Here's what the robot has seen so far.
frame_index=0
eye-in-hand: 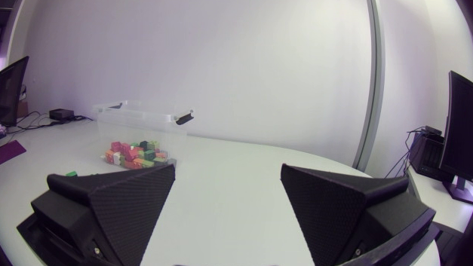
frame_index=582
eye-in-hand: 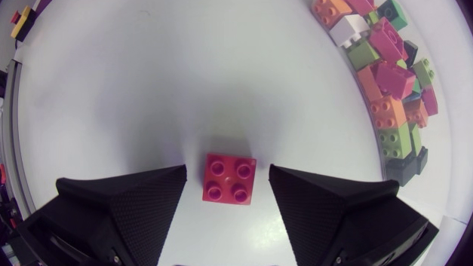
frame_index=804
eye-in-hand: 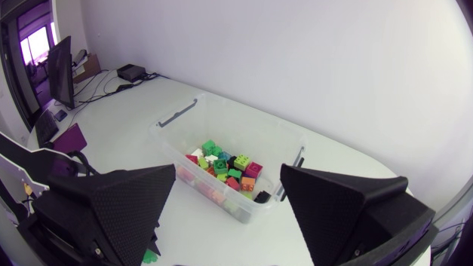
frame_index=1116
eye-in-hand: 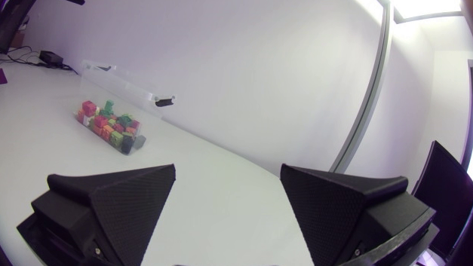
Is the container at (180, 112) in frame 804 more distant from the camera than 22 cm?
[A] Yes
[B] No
[A]
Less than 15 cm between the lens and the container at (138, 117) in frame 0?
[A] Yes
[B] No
[B]
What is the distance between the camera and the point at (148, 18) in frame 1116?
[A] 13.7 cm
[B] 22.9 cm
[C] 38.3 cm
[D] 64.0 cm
[D]
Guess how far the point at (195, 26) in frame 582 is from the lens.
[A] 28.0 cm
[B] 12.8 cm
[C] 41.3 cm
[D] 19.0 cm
[B]
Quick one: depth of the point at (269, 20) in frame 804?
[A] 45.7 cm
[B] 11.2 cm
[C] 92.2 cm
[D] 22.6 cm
[A]
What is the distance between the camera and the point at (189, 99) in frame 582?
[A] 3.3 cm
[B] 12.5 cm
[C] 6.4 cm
[B]
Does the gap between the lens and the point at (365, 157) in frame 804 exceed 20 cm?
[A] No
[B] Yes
[B]
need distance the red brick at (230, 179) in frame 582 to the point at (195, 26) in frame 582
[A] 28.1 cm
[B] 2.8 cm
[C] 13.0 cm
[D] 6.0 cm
[C]
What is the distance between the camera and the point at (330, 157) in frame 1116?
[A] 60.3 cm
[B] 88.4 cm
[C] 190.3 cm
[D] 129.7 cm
[B]
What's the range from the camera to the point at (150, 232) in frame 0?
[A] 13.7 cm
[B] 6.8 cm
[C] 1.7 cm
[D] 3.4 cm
[B]
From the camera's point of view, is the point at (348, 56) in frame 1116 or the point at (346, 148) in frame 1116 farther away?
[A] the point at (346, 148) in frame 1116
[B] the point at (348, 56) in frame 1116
[B]
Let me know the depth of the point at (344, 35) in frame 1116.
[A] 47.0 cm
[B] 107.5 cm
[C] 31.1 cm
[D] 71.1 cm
[D]
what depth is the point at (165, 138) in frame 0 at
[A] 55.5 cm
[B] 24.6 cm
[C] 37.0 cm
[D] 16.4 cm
[C]
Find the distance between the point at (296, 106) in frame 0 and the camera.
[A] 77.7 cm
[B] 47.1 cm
[A]
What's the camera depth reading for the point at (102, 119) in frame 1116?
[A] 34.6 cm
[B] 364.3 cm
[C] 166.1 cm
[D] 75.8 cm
[A]
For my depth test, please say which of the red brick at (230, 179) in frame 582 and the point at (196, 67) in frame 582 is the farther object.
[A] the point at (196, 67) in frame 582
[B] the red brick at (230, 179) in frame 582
[A]
